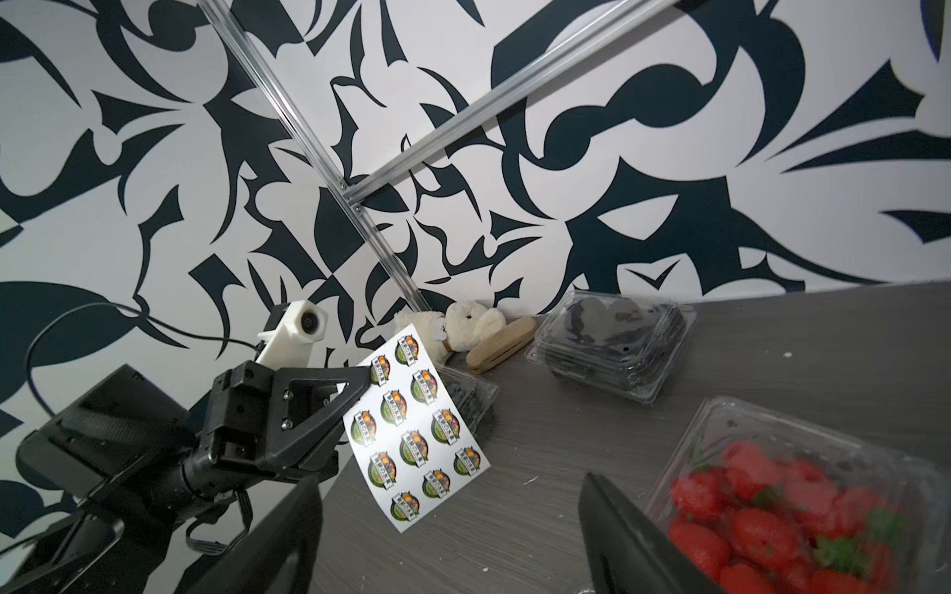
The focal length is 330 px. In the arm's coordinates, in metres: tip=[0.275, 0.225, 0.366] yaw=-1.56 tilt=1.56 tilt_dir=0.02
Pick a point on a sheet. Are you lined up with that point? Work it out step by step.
Sheet: pixel (416, 427)
Going straight down, the gripper lands: below the image
Gap right in the image ≈ -0.067 m
Gap up in the image ≈ 0.096 m
Image right, in the arm's axes = (cos(yaw), sin(yaw)) = (cos(-1.56), sin(-1.56)) = (0.011, -1.000)
Image up, in the arm's axes = (-sin(yaw), cos(yaw)) = (1.000, 0.011)
Move = gap right · image right + gap up · image up = -0.067 · (0.011, -1.000) + 0.096 · (1.000, 0.011) = (0.095, 0.068) m
New position = tip + move = (0.275, 0.225) + (0.095, 0.068) = (0.370, 0.293) m
Distance to move = √(0.095² + 0.068²) = 0.117 m
Lined up (within 0.02 m)? 0.117 ≥ 0.02, so no
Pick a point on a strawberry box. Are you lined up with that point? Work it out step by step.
Strawberry box: pixel (803, 514)
Going straight down, the gripper lands: below the image
Gap right in the image ≈ 0.141 m
Gap up in the image ≈ 0.103 m
Image right, in the arm's axes = (cos(yaw), sin(yaw)) = (cos(-1.56), sin(-1.56)) = (0.011, -1.000)
Image up, in the arm's axes = (-sin(yaw), cos(yaw)) = (1.000, 0.011)
Move = gap right · image right + gap up · image up = 0.141 · (0.011, -1.000) + 0.103 · (1.000, 0.011) = (0.105, -0.140) m
New position = tip + move = (0.275, 0.225) + (0.105, -0.140) = (0.380, 0.085) m
Distance to move = √(0.105² + (-0.140)²) = 0.175 m
Lined up (within 0.02 m)? 0.175 ≥ 0.02, so no
